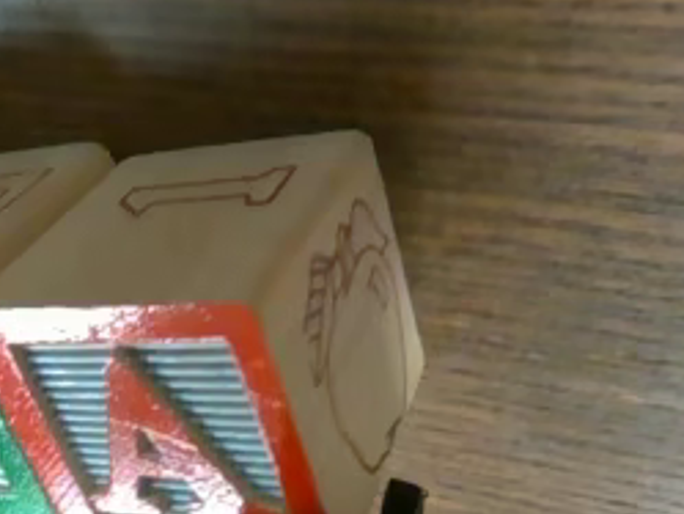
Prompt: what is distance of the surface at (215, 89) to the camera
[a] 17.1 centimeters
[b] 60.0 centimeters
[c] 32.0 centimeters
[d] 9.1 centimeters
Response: d

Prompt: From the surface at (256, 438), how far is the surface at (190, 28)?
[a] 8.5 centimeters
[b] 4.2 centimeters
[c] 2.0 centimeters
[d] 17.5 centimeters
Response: b

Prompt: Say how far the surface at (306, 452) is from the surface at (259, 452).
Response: 0.4 centimeters.

